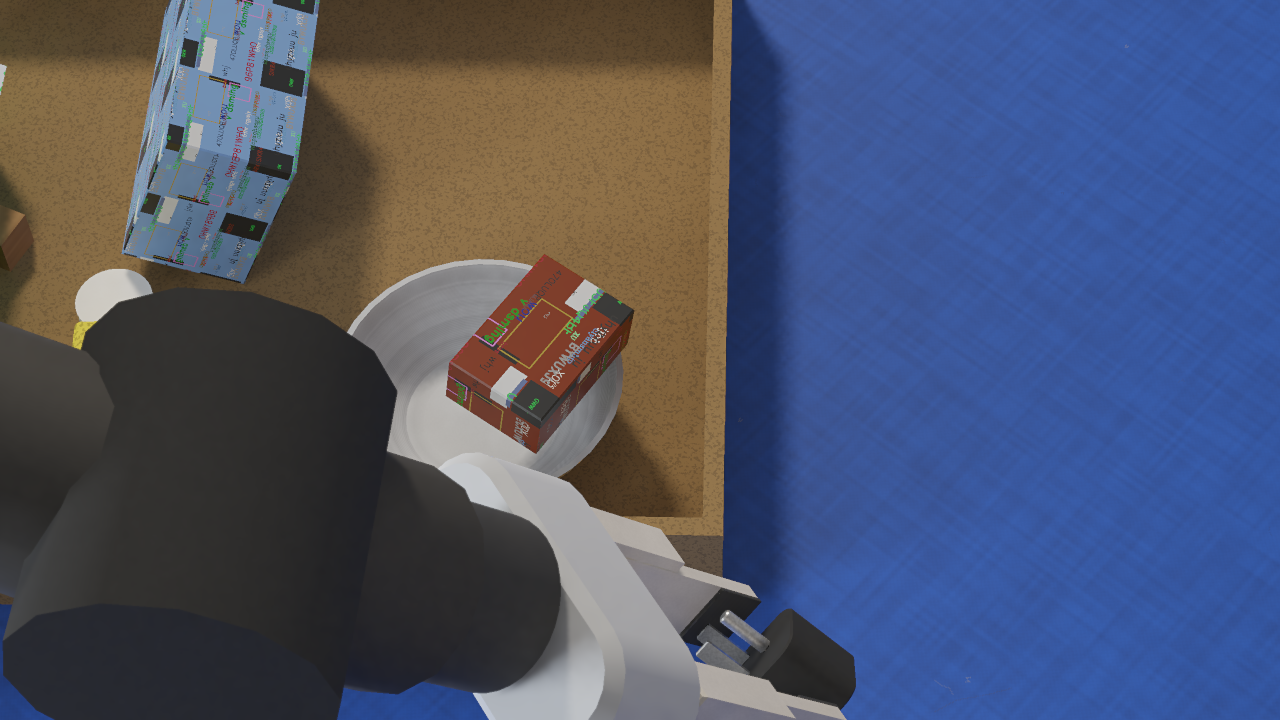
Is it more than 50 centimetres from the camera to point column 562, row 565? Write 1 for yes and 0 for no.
1
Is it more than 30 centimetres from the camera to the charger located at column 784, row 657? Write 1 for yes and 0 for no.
1
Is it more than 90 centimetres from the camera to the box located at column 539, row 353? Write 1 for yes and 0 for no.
1
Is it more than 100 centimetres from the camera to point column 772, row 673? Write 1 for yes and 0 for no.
0
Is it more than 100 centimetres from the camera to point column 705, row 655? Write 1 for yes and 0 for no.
0
